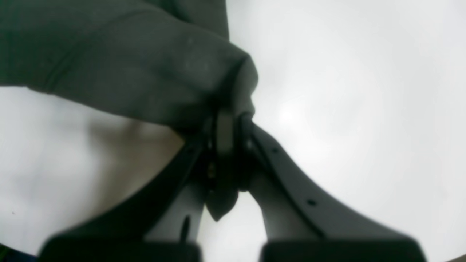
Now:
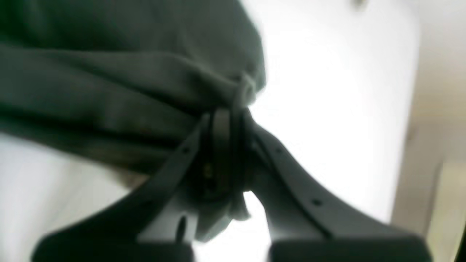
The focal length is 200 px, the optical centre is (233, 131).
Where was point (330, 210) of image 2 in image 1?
on the gripper
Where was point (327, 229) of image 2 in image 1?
on the gripper
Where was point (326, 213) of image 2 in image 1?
on the gripper
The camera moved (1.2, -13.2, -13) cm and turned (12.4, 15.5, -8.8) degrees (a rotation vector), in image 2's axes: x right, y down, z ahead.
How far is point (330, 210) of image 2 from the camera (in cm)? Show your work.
Match in image 1: it moves with the camera, so can't triangulate
Estimated depth: about 5.5 cm
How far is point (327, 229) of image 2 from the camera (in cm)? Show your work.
Match in image 1: it moves with the camera, so can't triangulate
Estimated depth: about 4.9 cm
